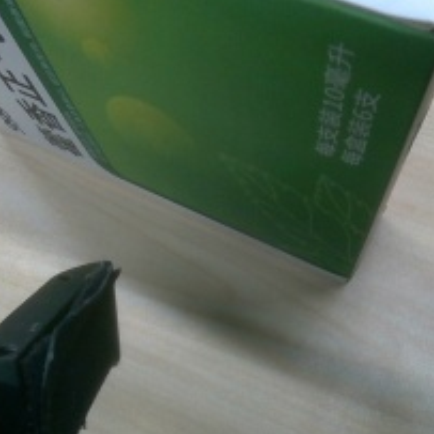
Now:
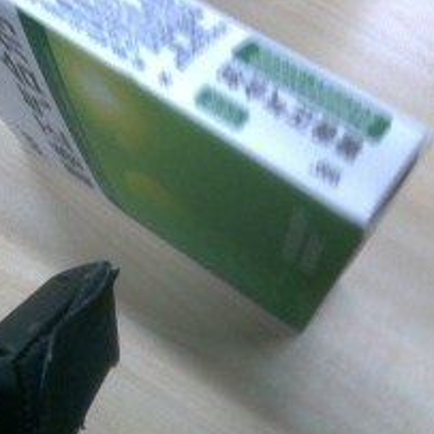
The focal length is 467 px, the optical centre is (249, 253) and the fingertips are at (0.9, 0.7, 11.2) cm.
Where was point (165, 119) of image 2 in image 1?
out of view
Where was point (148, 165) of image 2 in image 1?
[129, 77]
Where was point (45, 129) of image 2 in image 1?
[9, 81]
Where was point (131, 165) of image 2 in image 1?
[110, 87]
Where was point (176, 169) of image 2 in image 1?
[161, 65]
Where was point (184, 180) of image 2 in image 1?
[173, 77]
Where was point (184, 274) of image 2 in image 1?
[201, 236]
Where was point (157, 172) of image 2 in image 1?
[141, 83]
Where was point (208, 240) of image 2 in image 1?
[222, 176]
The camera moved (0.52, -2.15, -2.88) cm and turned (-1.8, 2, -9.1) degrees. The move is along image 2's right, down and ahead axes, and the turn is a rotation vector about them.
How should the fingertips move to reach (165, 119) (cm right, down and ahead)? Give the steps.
Match in image 1: out of view, so can't triangulate
Depth by eye ≈ 10.0 cm
Right of the camera = (x - centre x) · depth / focal length = (165 - 249) · 10.0 / 467 = -1.8 cm
Down from the camera = (y - centre y) · depth / focal length = (119 - 253) · 10.0 / 467 = -2.9 cm
Offset = (right, down, depth) - fingertips = (-1.8, -2.9, 10.0) - (0.9, 0.7, 11.2) = (-2.7, -3.6, -1.2) cm
Between the fingers? no
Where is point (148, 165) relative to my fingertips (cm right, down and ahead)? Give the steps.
Match in image 1: (129, 77)
Lens distortion: small
With the camera's turn undone = (129, 77) rotated by (1.8, -2, 9.1) degrees = (141, 40)
Shift in y = 40 - 165 = -125 px
Pixels from centre = 40 - 253 = -213 px
Depth = (focal length · move down - pixels from centre · move ahead) / shift = (467 · (-2.15) - (-213) · (-2.88)) / (-125) = (-1004.05 - 613.44) / (-125) = -1617.49 / (-125) = 12.9 cm
Right of the camera = (x - centre x) · depth / focal length = (148 - 249) · 12.9 / 467 = -2.8 cm
Down from the camera = (y - centre y) · depth / focal length = (165 - 253) · 12.9 / 467 = -2.4 cm
Offset = (right, down, depth) - fingertips = (-2.8, -2.4, 12.9) - (0.9, 0.7, 11.2) = (-3.7, -3.1, 1.7) cm
Between the fingers? no
